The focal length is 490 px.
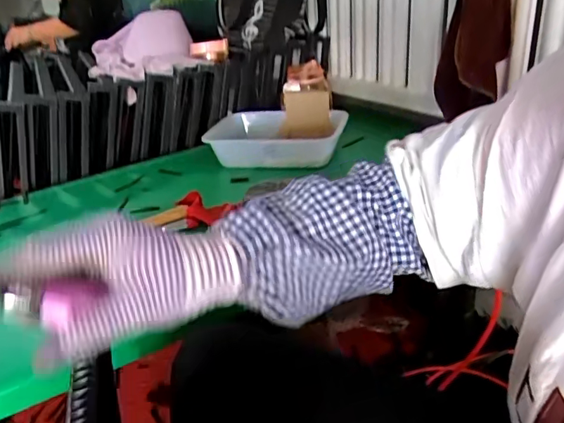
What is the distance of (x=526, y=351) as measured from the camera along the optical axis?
330 mm

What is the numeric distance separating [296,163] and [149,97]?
39.3cm

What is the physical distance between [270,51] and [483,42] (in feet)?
1.670

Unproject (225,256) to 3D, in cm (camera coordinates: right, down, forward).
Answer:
(-4.0, 3.2, 34.4)

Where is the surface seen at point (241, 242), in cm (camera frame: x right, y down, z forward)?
(-2.9, 2.2, 35.1)

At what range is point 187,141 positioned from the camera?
141.8 centimetres

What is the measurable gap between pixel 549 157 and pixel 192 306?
240 millimetres

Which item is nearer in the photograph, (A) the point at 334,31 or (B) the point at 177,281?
(B) the point at 177,281

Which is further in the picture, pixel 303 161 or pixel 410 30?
pixel 410 30

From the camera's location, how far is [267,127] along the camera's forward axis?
1.129 meters

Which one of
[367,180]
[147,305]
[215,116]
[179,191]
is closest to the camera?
[147,305]

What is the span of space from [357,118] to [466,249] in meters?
0.723

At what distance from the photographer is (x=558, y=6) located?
792mm

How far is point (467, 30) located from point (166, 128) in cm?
74.2

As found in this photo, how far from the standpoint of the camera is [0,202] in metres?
0.955

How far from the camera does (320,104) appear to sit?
1.176 m

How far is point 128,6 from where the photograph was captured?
1686 millimetres

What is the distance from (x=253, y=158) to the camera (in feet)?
3.144

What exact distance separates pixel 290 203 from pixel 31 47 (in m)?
1.943

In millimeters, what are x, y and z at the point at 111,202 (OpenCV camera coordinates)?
(-312, -17, 902)

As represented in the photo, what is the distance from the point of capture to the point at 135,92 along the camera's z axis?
107.2 centimetres

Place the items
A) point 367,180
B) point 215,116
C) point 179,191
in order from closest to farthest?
1. point 367,180
2. point 179,191
3. point 215,116
